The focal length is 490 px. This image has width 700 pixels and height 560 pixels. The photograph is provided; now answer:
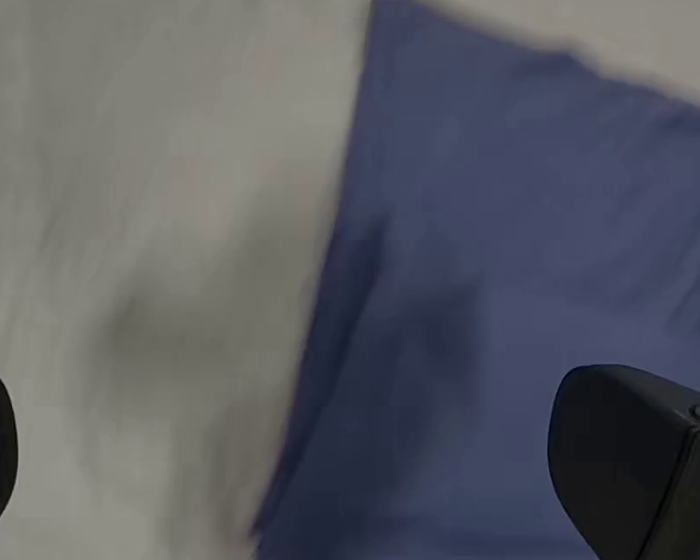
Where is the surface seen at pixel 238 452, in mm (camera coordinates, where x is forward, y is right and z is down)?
(199, -43, 74)

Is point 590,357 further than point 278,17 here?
No

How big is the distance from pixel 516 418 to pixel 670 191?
0.214 meters

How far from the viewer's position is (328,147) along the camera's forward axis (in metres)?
0.261

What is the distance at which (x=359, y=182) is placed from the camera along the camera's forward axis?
0.256m

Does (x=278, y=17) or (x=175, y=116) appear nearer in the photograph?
(x=175, y=116)

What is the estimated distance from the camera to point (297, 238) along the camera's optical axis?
238 millimetres

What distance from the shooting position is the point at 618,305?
0.271 m

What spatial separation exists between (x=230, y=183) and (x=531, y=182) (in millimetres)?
178

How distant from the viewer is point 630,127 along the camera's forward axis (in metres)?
0.334

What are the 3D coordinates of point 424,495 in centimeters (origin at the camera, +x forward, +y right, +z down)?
(21.2, 3.4, 9.8)

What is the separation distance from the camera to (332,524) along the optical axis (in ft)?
0.648

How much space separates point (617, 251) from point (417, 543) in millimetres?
203

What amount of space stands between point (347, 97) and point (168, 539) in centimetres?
24.7

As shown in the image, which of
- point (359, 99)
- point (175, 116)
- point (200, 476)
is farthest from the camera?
point (359, 99)

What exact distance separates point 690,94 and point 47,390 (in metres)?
0.543

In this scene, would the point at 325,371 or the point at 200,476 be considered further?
the point at 325,371

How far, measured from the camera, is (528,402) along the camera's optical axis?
239 mm

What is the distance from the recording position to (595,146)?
0.314 meters

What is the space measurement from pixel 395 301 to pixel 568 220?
0.126m

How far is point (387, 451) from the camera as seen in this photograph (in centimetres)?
21.5

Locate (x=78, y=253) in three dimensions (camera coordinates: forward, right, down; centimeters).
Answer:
(20.5, -12.4, -0.7)

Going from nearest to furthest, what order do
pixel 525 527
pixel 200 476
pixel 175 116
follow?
pixel 200 476, pixel 525 527, pixel 175 116
